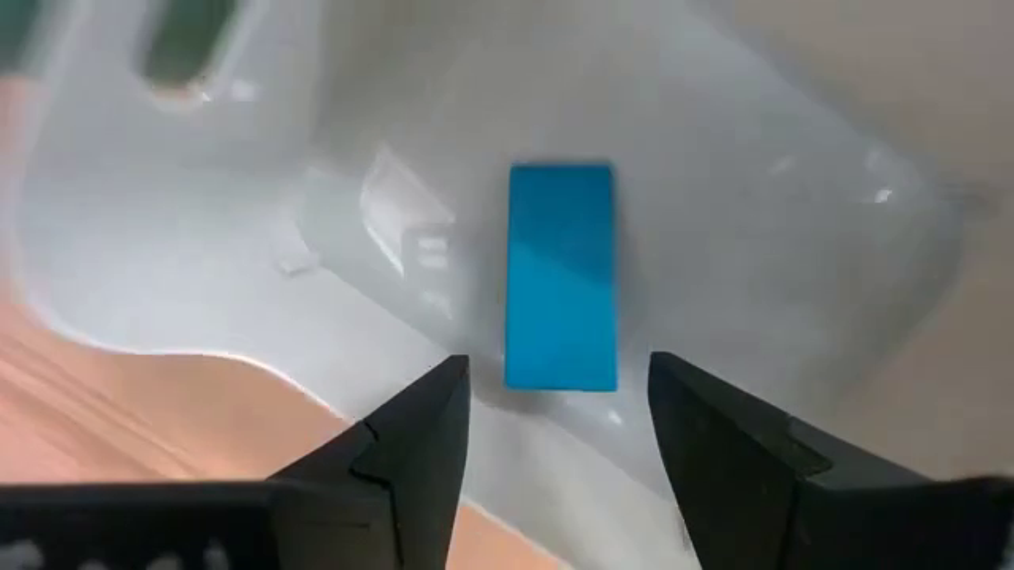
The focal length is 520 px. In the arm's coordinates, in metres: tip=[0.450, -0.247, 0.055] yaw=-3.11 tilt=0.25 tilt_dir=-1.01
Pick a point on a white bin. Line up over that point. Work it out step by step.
White bin: at (792, 190)
Where the gripper would land: (571, 343)
Offset right in the image ~ 0.061 m
Offset up in the image ~ 0.040 m
Image right, in the arm's axes = (cos(yaw), sin(yaw)) = (cos(-3.11), sin(-3.11)) = (-1.000, -0.032)
Image up, in the arm's axes = (-sin(yaw), cos(yaw)) = (0.032, -1.000)
Move = offset right * image right + offset up * image up = 0.061 * (-1.000, -0.032) + 0.040 * (0.032, -1.000) = (-0.060, -0.042) m
New position = tip + move = (0.450, -0.247) + (-0.060, -0.042) = (0.390, -0.289) m
Distance to move = sqrt((-0.060)**2 + (-0.042)**2) = 0.073 m
Lined up before the move (within 0.02 m)? 0.073 >= 0.02, so no
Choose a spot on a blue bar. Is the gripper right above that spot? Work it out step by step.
Blue bar: at (563, 274)
Where the gripper would land: (571, 343)
Offset right in the image ~ -0.002 m
Offset up in the image ~ 0.017 m
Image right, in the arm's axes = (cos(yaw), sin(yaw)) = (cos(-3.11), sin(-3.11)) = (-1.000, -0.032)
Image up, in the arm's axes = (-sin(yaw), cos(yaw)) = (0.032, -1.000)
Move = offset right * image right + offset up * image up = -0.002 * (-1.000, -0.032) + 0.017 * (0.032, -1.000) = (0.003, -0.017) m
New position = tip + move = (0.450, -0.247) + (0.003, -0.017) = (0.453, -0.264) m
Distance to move = sqrt(0.003**2 + (-0.017)**2) = 0.017 m
Lined up (within 0.02 m)? 0.017 < 0.02, so yes
